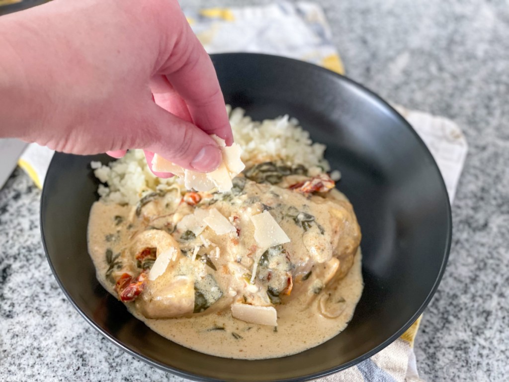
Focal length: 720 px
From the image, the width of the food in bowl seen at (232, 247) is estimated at 148 mm.
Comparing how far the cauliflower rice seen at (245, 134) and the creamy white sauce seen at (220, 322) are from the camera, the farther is the cauliflower rice.
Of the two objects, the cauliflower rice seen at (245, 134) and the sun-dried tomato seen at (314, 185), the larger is the cauliflower rice.
